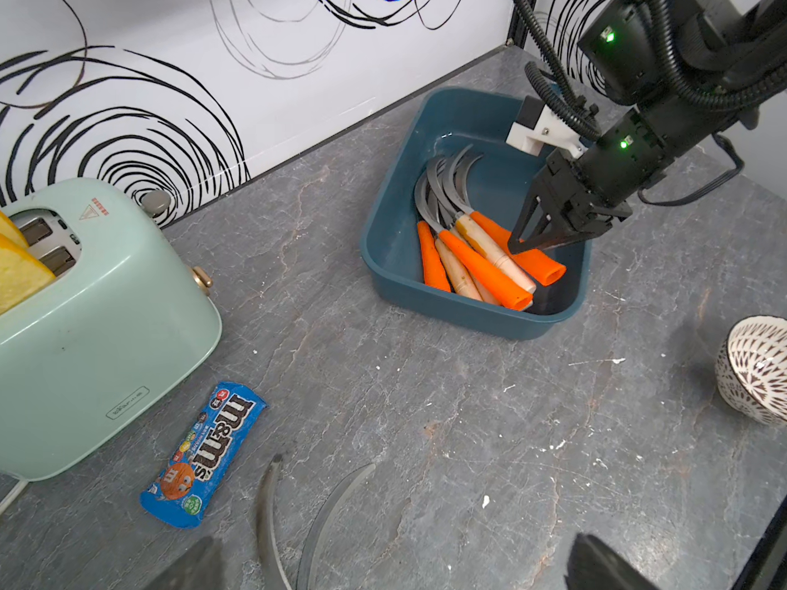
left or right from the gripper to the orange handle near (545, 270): right
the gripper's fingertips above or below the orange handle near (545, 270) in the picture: below
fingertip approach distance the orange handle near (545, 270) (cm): 34
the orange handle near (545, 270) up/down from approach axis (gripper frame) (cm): 4 down
